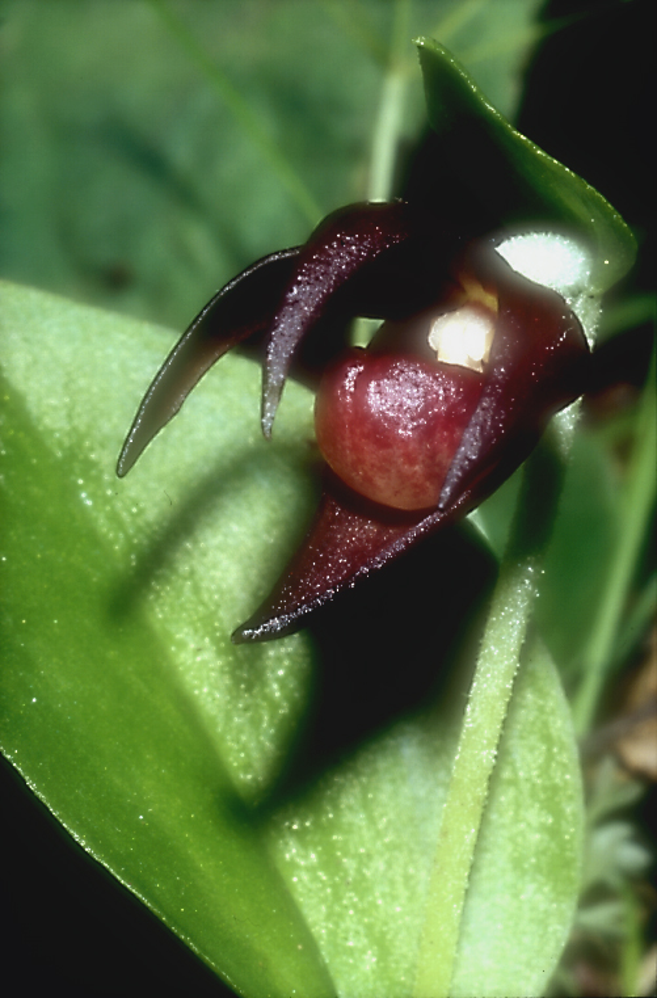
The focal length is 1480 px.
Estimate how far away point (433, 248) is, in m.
0.111
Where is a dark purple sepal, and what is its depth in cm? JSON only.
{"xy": [476, 466], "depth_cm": 10.0}
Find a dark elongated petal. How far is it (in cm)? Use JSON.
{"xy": [519, 374], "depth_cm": 10.3}
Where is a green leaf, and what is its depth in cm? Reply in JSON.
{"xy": [517, 167], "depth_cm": 10.9}
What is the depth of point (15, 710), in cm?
11.7
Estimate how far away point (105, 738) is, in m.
0.120
